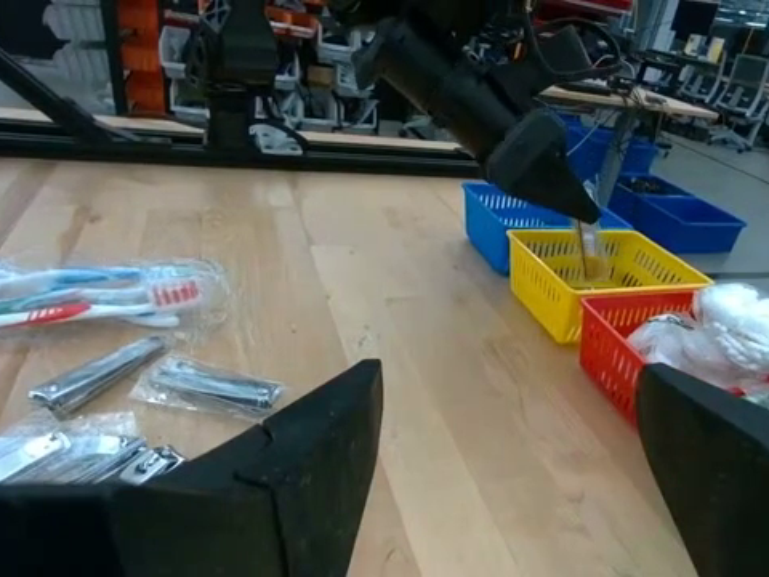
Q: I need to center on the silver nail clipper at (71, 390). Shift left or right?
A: left
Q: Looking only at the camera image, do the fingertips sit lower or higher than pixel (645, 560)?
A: higher
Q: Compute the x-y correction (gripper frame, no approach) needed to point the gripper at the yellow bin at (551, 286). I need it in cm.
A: right: 6.5 centimetres, then down: 8.6 centimetres
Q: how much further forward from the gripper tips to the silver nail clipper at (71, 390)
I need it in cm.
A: 14.4 centimetres
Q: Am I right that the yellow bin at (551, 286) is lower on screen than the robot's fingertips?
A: no
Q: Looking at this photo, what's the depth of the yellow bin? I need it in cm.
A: 41.5 centimetres
